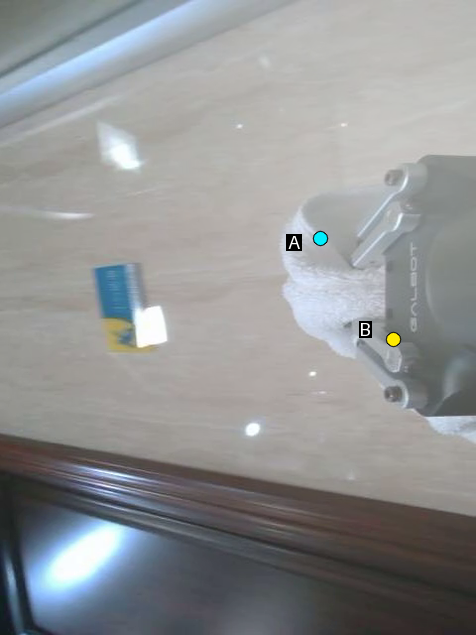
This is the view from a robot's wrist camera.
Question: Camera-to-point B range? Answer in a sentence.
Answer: Point B sits 0.138m from the camera.

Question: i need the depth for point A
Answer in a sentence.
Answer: Point A is at a depth of 0.177m.

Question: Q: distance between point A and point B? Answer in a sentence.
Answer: Point B lies at a distance from point A of about 0.067m.

